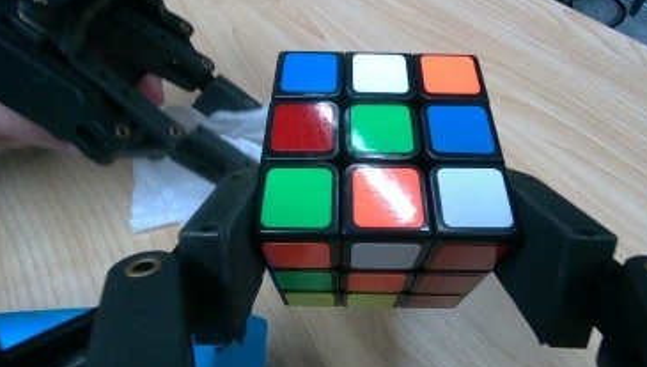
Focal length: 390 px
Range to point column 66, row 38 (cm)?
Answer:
14.4
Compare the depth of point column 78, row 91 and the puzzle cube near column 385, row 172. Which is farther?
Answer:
point column 78, row 91
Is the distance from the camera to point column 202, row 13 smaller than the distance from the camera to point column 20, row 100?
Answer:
No.
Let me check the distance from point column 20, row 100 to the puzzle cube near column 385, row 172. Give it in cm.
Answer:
15.3
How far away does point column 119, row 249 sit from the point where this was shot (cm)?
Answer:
19.7
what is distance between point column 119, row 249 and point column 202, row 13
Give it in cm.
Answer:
21.8
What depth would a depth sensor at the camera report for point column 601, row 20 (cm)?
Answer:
133.0
